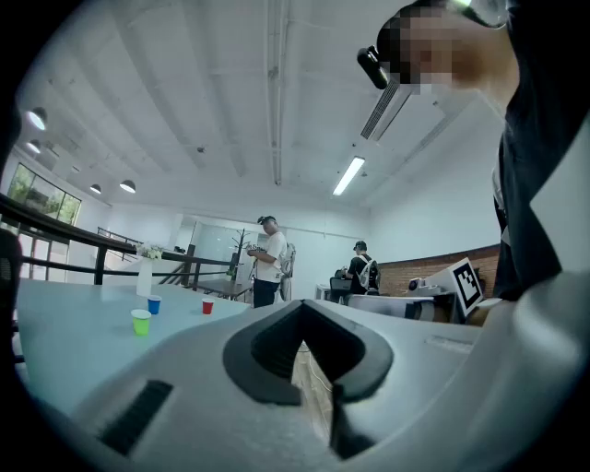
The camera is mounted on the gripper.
What depth would a depth sensor at the camera report for the spot at column 198, row 154 (feet)?
10.0 ft
camera to the spot at column 293, row 160 distance pls
(in feet)
10.3 ft
Tell me whether the spot at column 396, row 215 is closer to the camera than the spot at column 323, row 255. Reply YES or NO.
YES
Distance of the spot at column 249, row 190 from the lens (feet)?
12.6 ft
